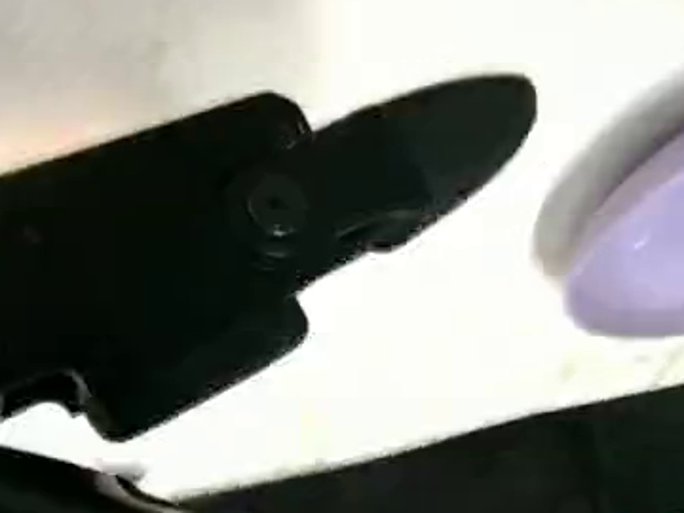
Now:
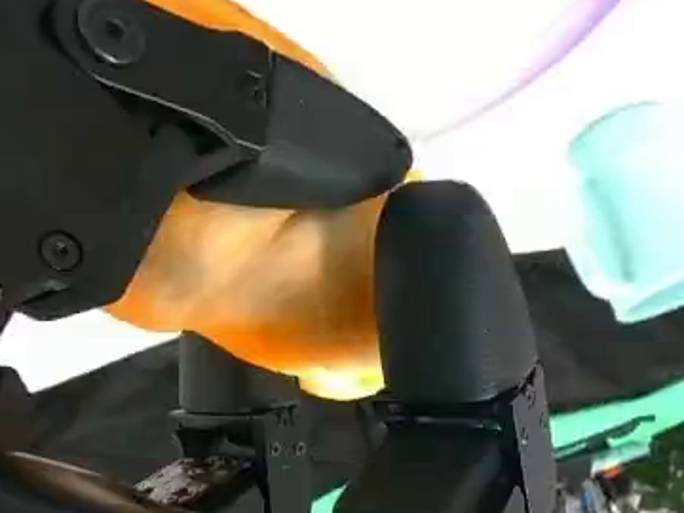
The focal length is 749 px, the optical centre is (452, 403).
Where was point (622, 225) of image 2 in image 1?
out of view
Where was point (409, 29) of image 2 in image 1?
out of view
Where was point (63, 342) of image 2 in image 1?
[433, 417]
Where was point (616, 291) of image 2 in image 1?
out of view
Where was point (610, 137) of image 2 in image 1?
out of view
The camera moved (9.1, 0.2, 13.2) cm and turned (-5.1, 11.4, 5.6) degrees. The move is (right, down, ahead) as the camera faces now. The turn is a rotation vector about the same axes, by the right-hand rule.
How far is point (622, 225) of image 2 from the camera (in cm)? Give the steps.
Same point in image 1: out of view, so can't triangulate
Estimated depth ≈ 37.4 cm
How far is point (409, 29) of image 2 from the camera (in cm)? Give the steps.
Same point in image 1: out of view, so can't triangulate
Estimated depth ≈ 25.4 cm
